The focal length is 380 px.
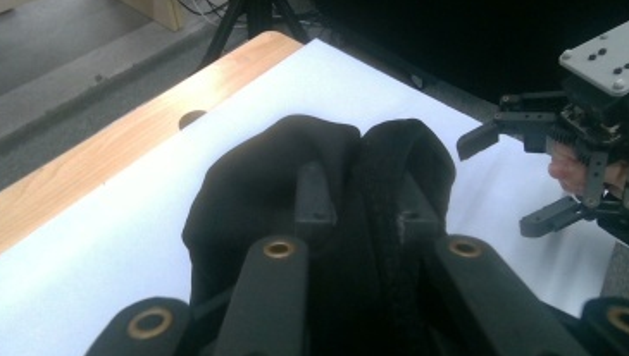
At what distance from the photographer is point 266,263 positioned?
0.068 metres

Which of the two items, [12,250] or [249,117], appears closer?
[12,250]

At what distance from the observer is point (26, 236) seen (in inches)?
15.22

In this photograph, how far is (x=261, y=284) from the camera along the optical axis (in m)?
0.063

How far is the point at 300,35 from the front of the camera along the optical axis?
4.866ft

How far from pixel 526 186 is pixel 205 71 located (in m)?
0.490

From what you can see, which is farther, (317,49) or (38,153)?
(38,153)

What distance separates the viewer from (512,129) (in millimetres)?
337

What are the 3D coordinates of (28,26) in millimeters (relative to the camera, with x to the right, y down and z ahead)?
(-1259, -667, 1607)

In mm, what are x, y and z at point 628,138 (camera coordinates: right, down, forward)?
(227, -29, 270)

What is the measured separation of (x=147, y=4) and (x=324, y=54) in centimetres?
142.5

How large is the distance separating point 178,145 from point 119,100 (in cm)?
110.0

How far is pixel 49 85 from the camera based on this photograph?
139.7 centimetres

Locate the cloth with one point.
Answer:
(247,186)

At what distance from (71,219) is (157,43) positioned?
140.6 cm

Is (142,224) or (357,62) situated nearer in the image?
(142,224)

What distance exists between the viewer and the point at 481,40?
1.203m

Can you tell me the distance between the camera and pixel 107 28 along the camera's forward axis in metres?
1.638
